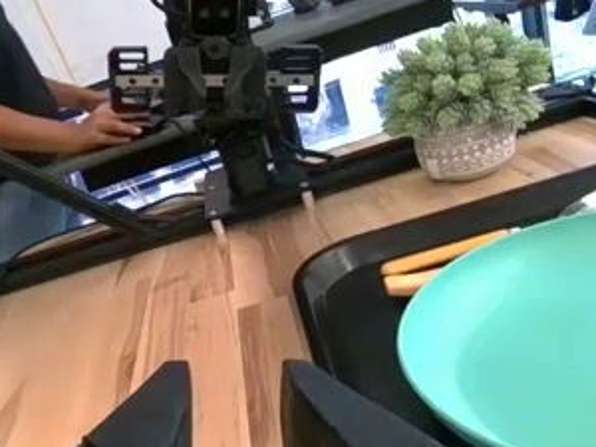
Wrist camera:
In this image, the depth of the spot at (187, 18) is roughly 58.3 cm.
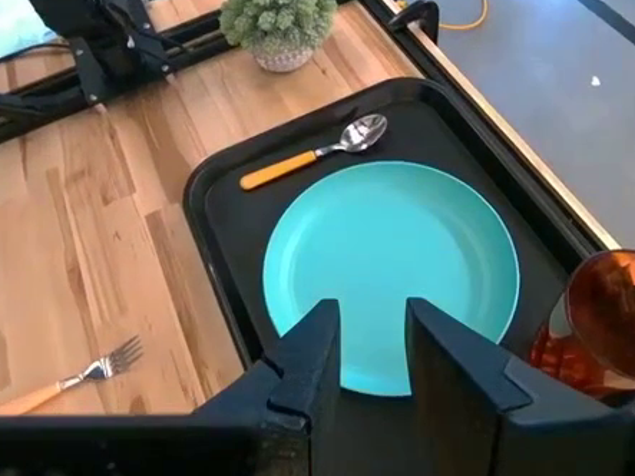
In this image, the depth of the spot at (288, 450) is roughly 4.4 cm.
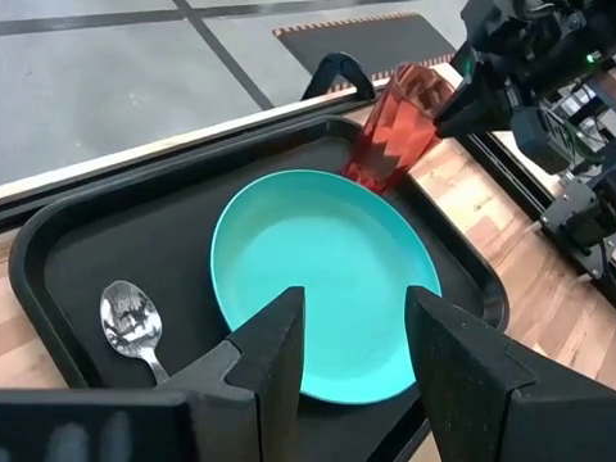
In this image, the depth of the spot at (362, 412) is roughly 38.1 cm.
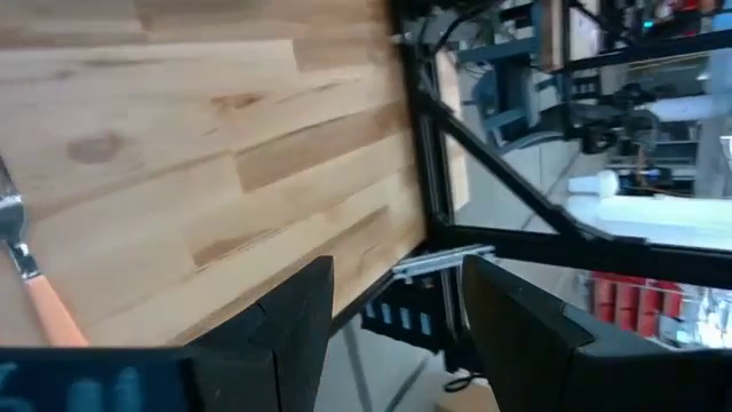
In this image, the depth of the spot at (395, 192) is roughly 54.0 cm.
